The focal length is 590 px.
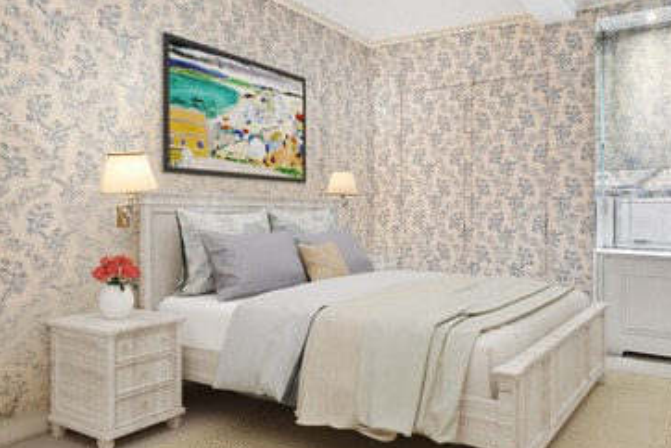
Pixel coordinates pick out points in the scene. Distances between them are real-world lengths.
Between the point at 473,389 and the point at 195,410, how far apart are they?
172 centimetres

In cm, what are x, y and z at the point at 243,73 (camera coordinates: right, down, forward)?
(-65, -108, 420)

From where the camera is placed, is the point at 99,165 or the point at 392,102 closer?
the point at 99,165

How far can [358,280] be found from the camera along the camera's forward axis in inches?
140

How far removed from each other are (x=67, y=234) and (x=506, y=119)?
11.9 ft

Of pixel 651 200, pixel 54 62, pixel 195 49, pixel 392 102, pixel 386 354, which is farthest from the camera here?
pixel 392 102

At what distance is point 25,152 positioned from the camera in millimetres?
2881

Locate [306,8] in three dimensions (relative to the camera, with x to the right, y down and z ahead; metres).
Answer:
(-0.23, -1.76, 4.77)

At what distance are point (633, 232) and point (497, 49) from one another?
1.94 metres

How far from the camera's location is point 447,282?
11.5 feet

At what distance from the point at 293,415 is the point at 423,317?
1.14m

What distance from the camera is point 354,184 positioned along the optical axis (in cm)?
502

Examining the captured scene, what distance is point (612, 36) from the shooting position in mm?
4717

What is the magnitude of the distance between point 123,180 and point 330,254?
1343 millimetres

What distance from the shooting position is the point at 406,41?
558 centimetres

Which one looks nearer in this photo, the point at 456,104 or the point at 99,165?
the point at 99,165

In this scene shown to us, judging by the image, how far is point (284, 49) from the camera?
15.2ft

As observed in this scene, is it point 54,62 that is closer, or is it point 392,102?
point 54,62

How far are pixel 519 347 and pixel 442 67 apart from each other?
3.57 meters

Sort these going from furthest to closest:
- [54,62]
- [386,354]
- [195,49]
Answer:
[195,49] → [54,62] → [386,354]

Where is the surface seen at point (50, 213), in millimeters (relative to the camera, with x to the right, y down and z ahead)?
(-1431, -53, 3004)

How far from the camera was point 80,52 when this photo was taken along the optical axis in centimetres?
313

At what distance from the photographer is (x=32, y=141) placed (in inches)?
115
